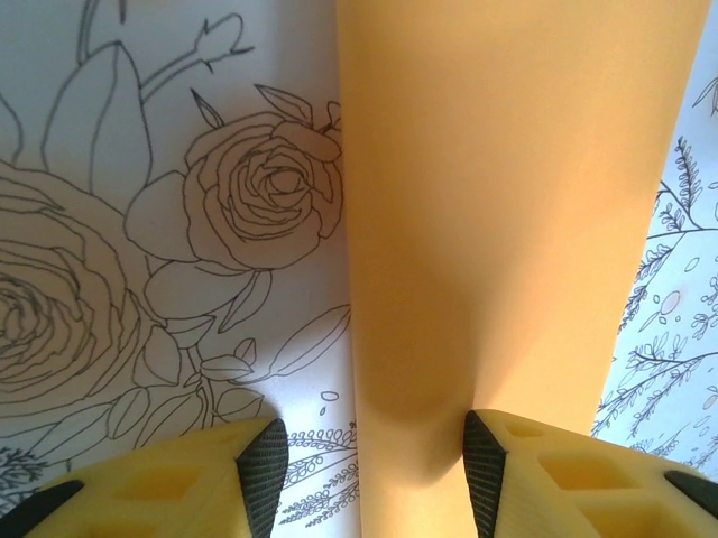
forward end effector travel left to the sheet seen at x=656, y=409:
62 millimetres.
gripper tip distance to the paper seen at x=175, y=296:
50 millimetres.
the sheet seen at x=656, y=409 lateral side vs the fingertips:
Right.
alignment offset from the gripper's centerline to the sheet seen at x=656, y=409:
116 millimetres right / 54 millimetres down.
